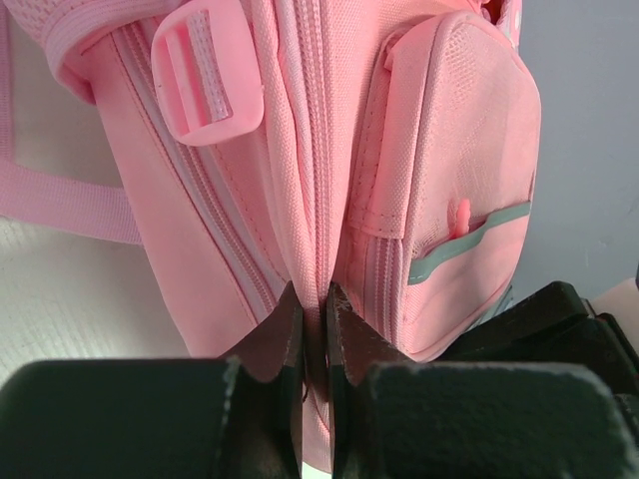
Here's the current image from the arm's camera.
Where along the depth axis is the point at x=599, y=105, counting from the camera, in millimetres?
Approximately 635 millimetres
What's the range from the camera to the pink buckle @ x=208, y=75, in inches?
Approximately 4.1 inches
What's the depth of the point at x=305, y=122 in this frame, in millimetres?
Approximately 104 millimetres
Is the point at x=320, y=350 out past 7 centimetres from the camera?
Yes
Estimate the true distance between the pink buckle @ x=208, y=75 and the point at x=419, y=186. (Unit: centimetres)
Approximately 7.6 centimetres
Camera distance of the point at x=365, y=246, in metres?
Approximately 0.143 metres
